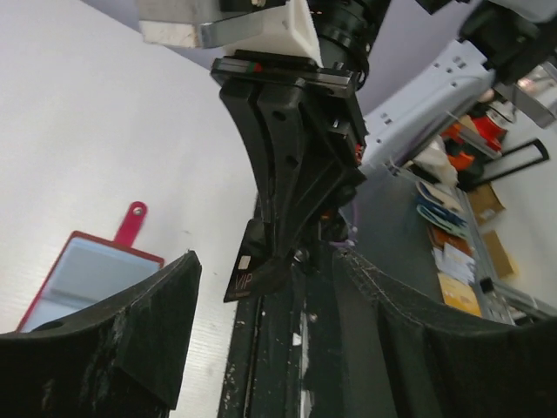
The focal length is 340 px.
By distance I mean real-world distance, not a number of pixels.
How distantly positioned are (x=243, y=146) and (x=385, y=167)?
15.43 inches

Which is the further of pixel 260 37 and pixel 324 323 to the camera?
pixel 324 323

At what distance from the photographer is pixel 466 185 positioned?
1.70m

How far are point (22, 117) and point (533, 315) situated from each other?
3.348 ft

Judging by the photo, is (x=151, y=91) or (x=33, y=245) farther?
(x=151, y=91)

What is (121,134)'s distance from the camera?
1.592 feet

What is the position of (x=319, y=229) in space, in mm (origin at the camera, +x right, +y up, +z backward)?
(65, -27, -573)

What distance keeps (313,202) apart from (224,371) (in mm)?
239

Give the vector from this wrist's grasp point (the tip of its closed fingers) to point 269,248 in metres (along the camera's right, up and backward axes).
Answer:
(-0.002, -0.006, -0.087)

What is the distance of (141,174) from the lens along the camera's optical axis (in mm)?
464

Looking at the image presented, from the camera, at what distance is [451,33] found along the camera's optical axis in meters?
0.63

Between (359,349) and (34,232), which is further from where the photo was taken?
(34,232)

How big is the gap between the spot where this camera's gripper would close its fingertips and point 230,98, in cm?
8.8

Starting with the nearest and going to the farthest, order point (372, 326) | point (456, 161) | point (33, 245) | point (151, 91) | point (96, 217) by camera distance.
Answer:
point (372, 326) < point (33, 245) < point (96, 217) < point (151, 91) < point (456, 161)

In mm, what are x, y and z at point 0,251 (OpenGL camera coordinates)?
(-275, -37, -330)

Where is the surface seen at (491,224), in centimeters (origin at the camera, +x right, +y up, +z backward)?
(149.9, -7.9, -240.5)

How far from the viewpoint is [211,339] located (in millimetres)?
386

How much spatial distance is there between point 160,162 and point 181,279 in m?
0.41

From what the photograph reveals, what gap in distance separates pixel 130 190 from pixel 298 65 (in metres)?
0.34

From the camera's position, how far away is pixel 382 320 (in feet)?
0.25

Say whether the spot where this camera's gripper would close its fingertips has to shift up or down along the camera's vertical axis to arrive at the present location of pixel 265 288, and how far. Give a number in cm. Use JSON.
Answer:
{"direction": "down", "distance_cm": 3.3}

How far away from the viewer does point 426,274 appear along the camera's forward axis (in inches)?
26.10

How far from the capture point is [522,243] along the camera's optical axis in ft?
7.17

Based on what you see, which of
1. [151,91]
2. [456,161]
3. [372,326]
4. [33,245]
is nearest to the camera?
[372,326]

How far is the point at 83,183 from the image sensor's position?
16.27 inches

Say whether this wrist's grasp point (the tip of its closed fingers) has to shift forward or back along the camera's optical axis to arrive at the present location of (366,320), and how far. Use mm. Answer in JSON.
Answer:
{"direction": "back", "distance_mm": 59}

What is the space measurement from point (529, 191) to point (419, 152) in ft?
6.47
